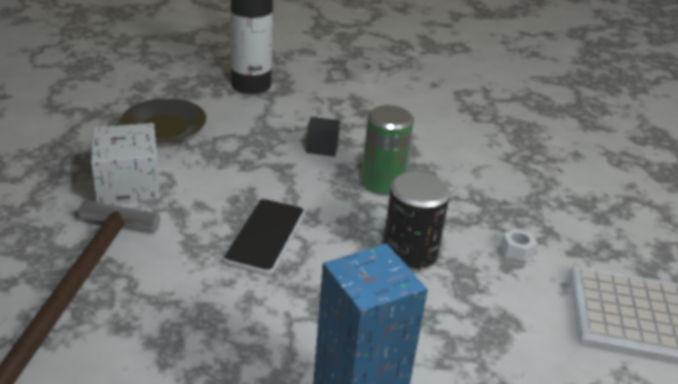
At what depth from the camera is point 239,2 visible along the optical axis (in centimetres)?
123.1

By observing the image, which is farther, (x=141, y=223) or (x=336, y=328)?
(x=141, y=223)

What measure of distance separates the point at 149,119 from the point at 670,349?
0.83 m

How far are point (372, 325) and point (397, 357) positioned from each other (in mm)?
66

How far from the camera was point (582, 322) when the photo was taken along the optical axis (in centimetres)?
89.9

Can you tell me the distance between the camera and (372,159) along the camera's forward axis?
42.08 inches

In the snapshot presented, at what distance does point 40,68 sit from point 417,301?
3.327 feet

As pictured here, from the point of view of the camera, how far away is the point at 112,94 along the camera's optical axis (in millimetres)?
1296

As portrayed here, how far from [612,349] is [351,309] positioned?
0.39 m

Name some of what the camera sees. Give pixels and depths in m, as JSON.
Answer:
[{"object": "phone", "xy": [264, 237], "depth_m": 0.986}, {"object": "box", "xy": [125, 163], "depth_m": 0.999}, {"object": "can", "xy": [416, 218], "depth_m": 0.917}]

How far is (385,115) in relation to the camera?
3.448ft

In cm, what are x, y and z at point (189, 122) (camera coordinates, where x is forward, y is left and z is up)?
(122.2, 25.6, 11.9)

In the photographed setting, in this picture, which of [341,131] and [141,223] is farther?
[341,131]

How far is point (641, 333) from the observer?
0.89 meters

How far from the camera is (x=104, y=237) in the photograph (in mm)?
935

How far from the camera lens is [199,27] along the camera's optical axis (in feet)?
5.13

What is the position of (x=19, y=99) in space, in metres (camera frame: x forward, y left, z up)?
(1.255, 0.576, 0.165)
